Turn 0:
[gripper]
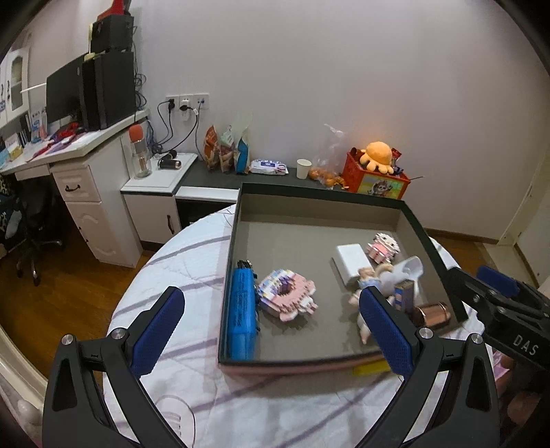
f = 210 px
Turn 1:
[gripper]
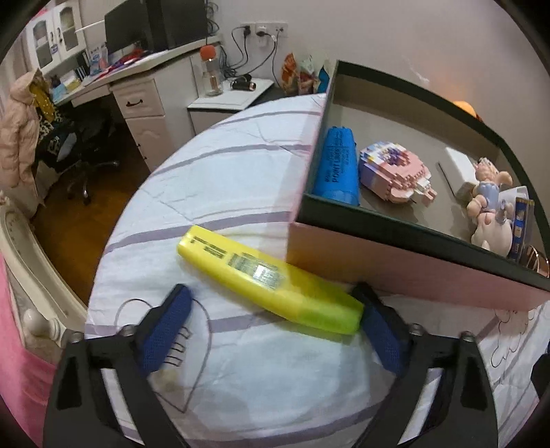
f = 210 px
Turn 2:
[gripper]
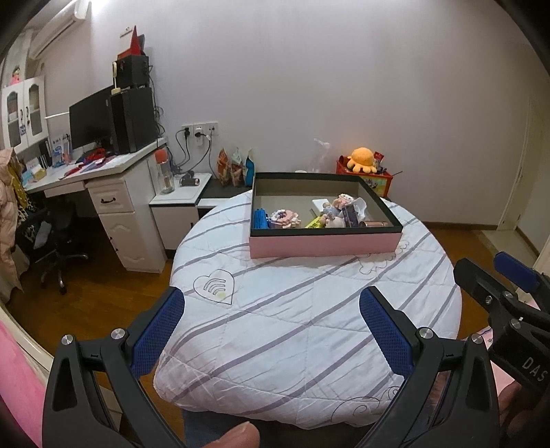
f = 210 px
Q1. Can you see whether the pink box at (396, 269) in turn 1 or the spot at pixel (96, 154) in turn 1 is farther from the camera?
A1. spot at pixel (96, 154) in turn 1

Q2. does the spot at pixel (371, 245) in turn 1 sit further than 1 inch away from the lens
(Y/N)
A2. Y

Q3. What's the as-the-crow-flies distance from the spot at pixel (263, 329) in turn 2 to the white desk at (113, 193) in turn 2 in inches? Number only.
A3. 41

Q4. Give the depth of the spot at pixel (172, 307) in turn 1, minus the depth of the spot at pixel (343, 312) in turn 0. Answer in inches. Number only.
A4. -5

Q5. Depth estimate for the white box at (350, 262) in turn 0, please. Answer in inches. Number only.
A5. 10

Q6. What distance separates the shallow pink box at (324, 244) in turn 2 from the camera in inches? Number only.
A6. 14

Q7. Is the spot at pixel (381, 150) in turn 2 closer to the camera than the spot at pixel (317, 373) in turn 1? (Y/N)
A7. N

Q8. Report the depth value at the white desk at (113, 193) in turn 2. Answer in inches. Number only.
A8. 34

